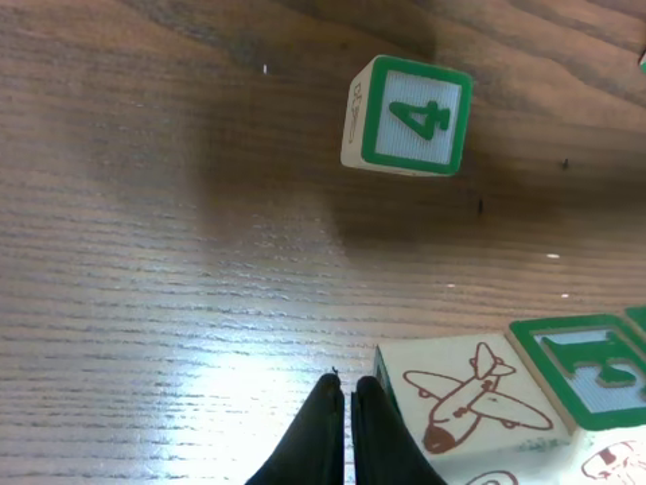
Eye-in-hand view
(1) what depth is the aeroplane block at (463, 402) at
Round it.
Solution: 3in.
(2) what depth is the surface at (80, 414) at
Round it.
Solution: 6in.
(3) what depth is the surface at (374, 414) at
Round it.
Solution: 3in.
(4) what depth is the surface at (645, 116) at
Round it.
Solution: 6in.
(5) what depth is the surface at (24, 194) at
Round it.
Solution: 5in.
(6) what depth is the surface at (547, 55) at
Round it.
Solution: 6in.
